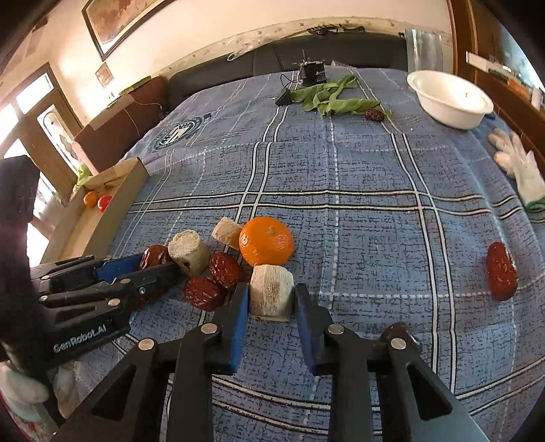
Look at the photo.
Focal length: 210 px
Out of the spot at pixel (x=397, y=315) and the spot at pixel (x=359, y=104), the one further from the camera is the spot at pixel (x=359, y=104).
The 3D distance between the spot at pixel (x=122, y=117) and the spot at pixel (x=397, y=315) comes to one thousand eight hundred seven millimetres.
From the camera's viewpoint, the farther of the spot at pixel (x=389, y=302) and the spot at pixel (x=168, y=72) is the spot at pixel (x=168, y=72).
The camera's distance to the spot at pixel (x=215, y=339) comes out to seventy-two millimetres.
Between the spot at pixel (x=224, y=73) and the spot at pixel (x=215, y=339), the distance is one thousand five hundred five millimetres.
